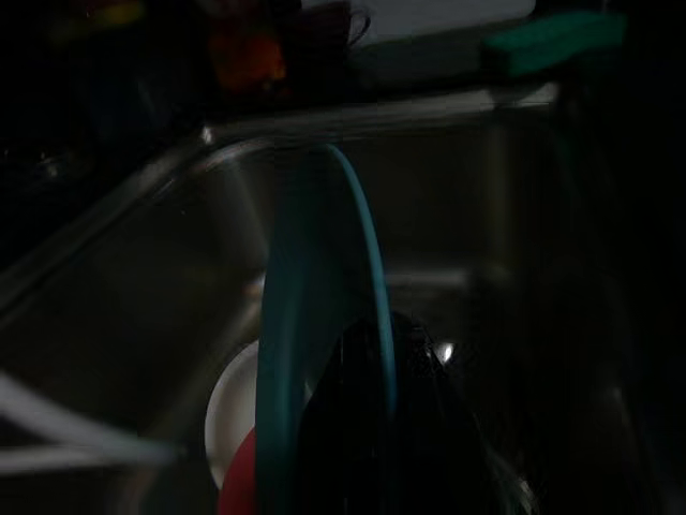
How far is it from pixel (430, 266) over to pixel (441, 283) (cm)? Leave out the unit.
2.3
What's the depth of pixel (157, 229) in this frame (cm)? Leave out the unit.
39.8
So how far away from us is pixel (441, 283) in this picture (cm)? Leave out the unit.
47.0
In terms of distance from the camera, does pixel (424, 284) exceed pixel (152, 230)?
Yes.
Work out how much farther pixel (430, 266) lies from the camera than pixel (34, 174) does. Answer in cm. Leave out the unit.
10.4
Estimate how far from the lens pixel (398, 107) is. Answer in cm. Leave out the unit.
42.9
